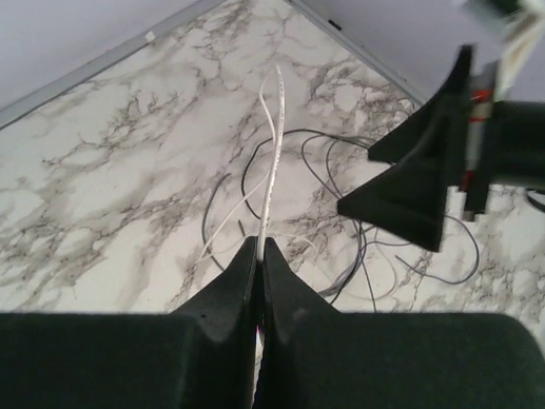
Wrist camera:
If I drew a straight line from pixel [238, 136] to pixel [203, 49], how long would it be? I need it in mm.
163
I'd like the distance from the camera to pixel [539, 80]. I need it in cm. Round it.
58
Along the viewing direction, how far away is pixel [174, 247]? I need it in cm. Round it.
49
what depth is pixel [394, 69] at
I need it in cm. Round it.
73
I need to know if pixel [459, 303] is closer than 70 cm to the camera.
yes
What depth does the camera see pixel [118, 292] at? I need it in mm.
457
